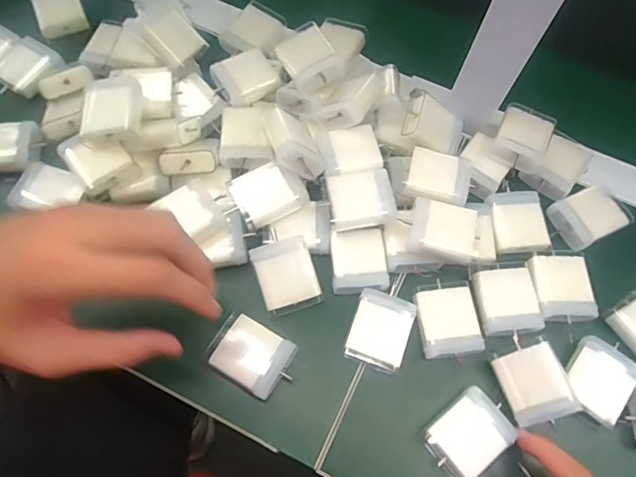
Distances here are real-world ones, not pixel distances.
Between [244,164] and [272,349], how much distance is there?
0.472ft

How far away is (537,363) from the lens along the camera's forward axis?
314 millimetres

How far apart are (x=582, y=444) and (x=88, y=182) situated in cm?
40.3

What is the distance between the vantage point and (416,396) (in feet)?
1.11

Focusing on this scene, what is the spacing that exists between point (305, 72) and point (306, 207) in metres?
0.11

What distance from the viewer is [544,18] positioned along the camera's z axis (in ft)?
1.00

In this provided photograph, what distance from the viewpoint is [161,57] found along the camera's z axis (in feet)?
1.31

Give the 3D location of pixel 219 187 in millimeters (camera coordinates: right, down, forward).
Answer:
(-75, -39, 362)

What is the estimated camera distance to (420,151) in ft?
1.22

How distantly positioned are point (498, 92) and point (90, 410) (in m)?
0.53

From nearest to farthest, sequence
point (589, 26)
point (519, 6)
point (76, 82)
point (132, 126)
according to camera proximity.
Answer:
point (519, 6) < point (132, 126) < point (76, 82) < point (589, 26)

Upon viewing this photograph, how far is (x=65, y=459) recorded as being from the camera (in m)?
0.52

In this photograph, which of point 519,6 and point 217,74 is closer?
point 519,6

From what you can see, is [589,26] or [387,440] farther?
[589,26]

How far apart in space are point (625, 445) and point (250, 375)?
263mm

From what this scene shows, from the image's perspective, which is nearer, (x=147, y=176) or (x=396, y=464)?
(x=396, y=464)

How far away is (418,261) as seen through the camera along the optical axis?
35.4 centimetres

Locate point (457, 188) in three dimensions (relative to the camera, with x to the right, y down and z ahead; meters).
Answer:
(0.105, -0.038, 0.357)

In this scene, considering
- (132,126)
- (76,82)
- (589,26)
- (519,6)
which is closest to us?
(519,6)

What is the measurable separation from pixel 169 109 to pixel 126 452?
41.1 centimetres

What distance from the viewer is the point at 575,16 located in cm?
105.4

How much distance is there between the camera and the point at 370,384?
33.6cm

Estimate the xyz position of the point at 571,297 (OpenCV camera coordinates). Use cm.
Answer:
(18.6, 4.4, 34.7)
